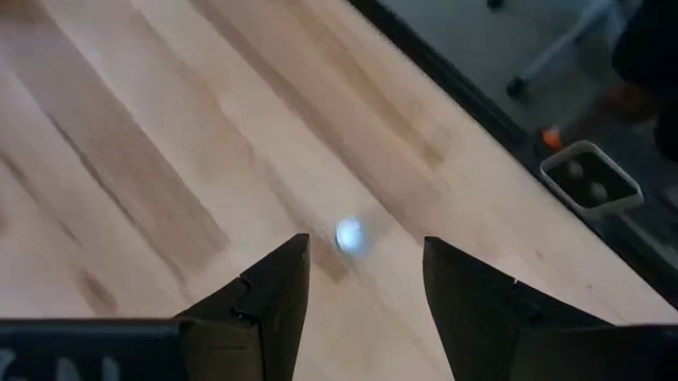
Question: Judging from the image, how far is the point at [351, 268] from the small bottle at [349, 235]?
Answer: Around 1.6 inches, point to point.

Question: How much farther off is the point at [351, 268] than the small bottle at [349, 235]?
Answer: Depth difference is 1.3 inches.

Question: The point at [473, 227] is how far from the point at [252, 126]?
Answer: 6.5 inches

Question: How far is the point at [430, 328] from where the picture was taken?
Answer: Somewhere near 8.2 inches.

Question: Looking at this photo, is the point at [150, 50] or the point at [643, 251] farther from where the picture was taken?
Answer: The point at [150, 50], by depth.

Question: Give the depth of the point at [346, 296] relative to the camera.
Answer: It's about 8.3 inches away.

